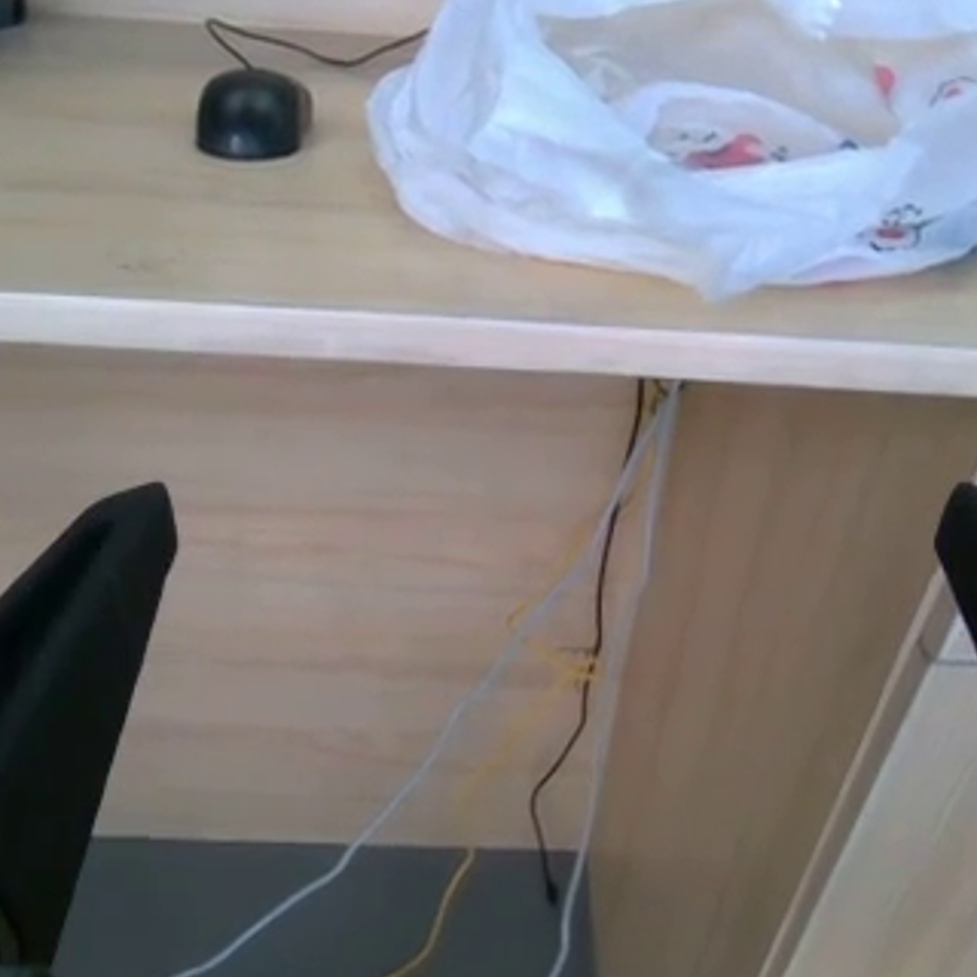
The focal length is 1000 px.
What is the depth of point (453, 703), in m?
1.072
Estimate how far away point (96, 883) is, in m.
1.163
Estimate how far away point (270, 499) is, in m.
0.904
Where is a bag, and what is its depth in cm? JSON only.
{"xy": [725, 138], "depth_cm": 45.7}
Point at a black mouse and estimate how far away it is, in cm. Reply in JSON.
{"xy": [257, 108], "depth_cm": 47.1}
